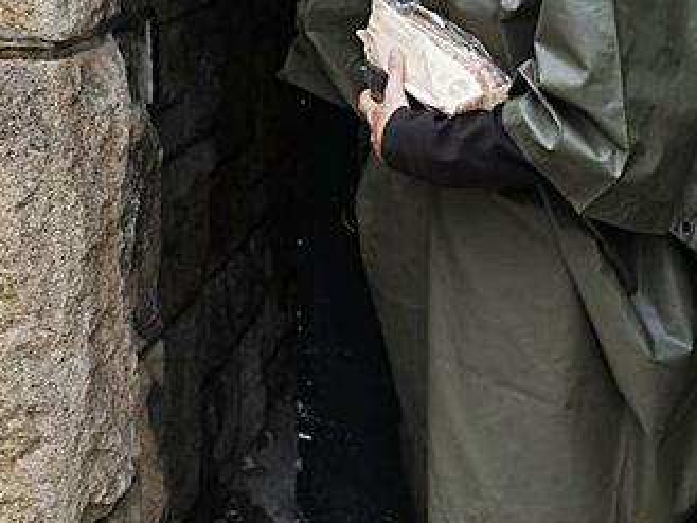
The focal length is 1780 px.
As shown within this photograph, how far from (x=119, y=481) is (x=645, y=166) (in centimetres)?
108

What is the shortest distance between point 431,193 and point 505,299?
0.79 feet

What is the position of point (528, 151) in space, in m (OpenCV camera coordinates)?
(0.25, -0.15, 2.42)

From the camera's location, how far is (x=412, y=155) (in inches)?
100

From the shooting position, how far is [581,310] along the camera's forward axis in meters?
2.63

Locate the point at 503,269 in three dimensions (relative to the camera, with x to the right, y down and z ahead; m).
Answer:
(0.23, 0.01, 2.68)

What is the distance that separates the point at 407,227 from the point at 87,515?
26.8 inches

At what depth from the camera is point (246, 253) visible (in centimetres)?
382

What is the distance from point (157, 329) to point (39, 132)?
23.8 inches

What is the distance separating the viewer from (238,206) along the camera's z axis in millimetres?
3728

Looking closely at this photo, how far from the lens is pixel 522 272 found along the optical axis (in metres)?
2.66

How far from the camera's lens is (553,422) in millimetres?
2667

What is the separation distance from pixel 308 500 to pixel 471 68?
1.58 meters

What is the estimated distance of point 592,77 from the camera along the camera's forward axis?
7.79 feet

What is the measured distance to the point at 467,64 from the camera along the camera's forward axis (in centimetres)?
255

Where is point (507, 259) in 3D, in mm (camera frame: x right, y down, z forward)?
(240, -4, 2669)

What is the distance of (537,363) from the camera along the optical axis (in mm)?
2662
